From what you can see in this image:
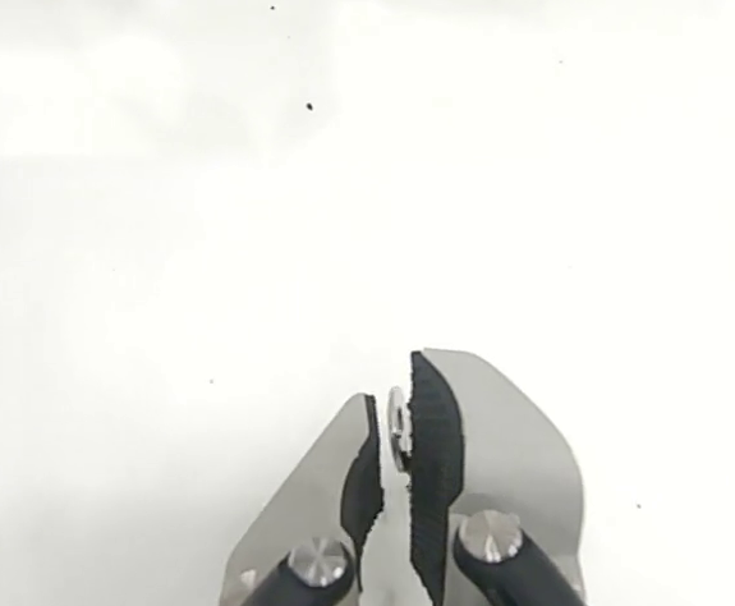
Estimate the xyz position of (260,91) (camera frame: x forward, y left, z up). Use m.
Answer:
(0.184, 0.030, 0.061)

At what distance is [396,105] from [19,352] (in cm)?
12.5

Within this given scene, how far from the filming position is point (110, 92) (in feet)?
0.580

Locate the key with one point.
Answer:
(394, 413)

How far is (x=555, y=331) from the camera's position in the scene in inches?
6.79

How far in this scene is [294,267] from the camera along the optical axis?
6.56 inches

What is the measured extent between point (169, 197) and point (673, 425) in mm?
153

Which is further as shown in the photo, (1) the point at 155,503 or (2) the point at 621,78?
(2) the point at 621,78

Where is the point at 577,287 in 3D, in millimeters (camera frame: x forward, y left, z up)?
(179, -62, 5)

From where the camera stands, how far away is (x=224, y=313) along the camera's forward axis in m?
0.159

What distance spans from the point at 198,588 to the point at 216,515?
0.056ft

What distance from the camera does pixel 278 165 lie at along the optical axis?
17.7 cm

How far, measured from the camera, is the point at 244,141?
0.584 ft

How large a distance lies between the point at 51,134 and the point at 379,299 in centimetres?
9.9

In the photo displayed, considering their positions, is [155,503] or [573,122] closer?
[155,503]

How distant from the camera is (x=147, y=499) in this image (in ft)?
0.459

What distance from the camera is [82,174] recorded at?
0.547ft
